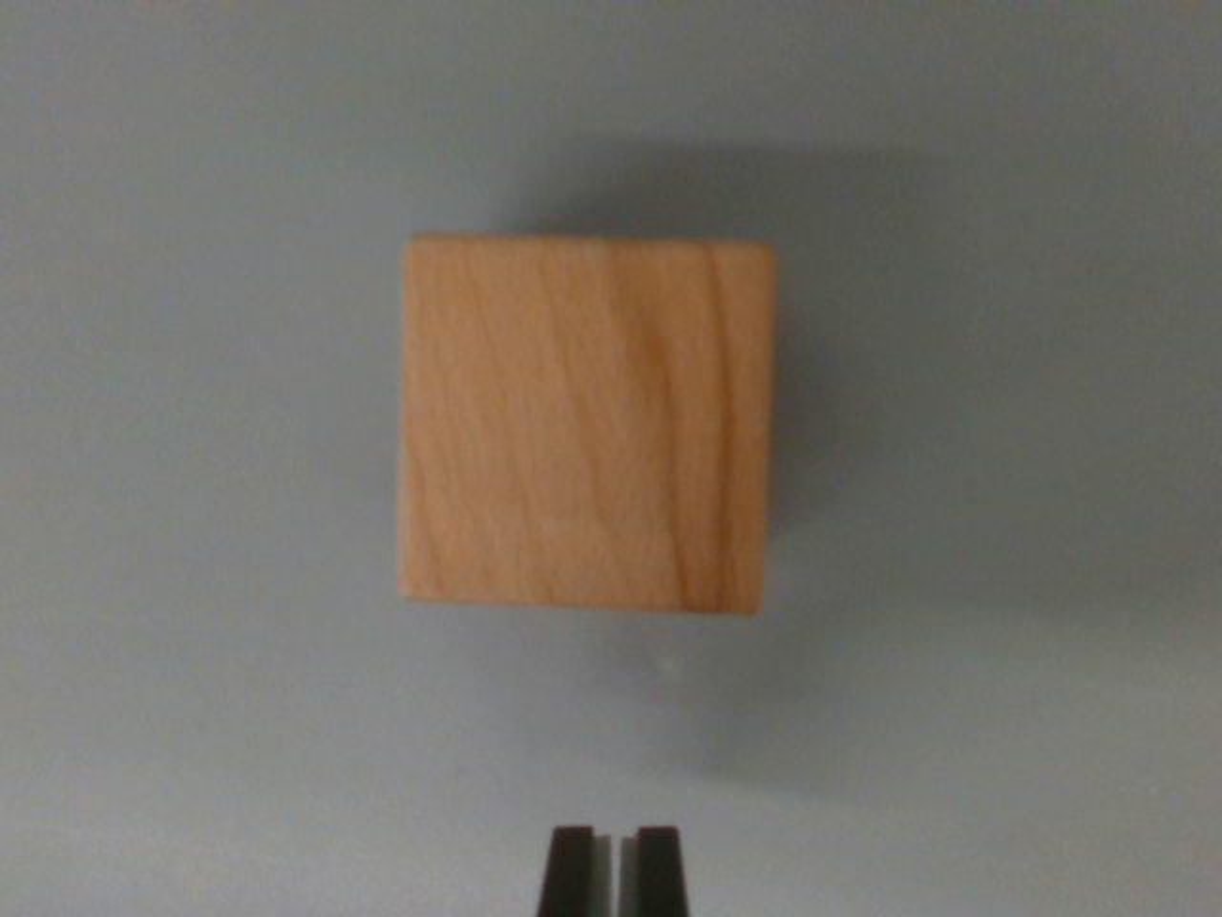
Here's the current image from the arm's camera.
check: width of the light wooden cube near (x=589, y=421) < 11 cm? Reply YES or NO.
YES

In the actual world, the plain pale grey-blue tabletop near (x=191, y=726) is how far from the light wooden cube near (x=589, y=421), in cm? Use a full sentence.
In the real scene, the plain pale grey-blue tabletop near (x=191, y=726) and the light wooden cube near (x=589, y=421) are separated by 9.1 cm, point to point.

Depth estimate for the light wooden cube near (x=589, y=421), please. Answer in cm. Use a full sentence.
The light wooden cube near (x=589, y=421) sits 13.7 cm from the camera.

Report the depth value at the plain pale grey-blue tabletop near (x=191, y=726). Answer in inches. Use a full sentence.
The distance from the camera to the plain pale grey-blue tabletop near (x=191, y=726) is 7.2 in.

